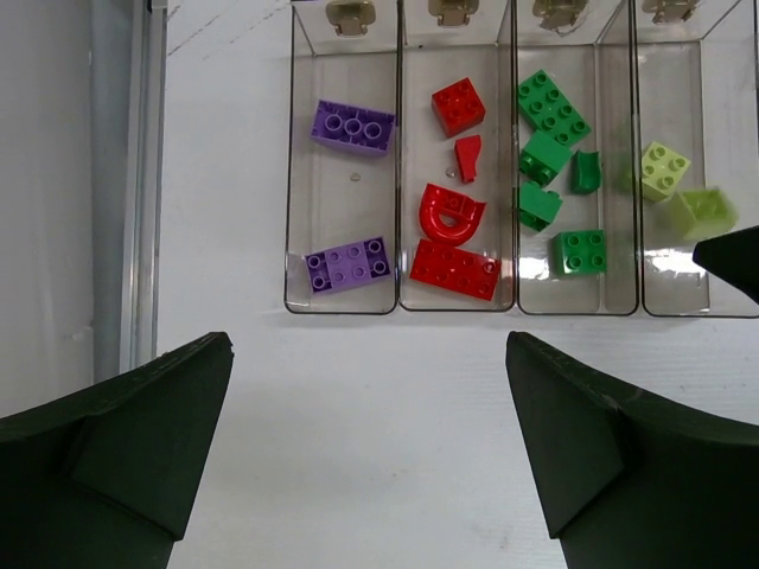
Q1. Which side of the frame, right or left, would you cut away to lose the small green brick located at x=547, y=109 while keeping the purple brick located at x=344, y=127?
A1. right

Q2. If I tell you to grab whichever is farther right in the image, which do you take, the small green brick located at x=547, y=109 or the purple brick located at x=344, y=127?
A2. the small green brick

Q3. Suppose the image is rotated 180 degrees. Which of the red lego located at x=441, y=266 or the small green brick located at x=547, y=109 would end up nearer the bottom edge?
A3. the small green brick

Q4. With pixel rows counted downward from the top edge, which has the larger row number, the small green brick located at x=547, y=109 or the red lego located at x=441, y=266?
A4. the red lego

